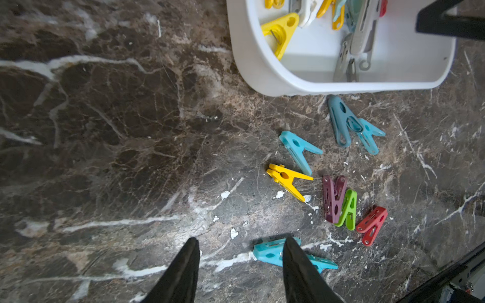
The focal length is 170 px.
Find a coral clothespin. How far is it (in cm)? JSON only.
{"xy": [369, 226], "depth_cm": 23.0}
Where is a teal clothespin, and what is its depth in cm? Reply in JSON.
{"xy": [295, 144], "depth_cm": 18.3}
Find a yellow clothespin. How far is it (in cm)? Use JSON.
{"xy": [283, 176], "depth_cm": 18.2}
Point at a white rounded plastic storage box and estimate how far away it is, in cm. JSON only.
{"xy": [411, 61], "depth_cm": 20.7}
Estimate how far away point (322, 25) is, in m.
0.193
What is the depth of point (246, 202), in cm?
17.5
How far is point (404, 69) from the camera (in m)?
0.211
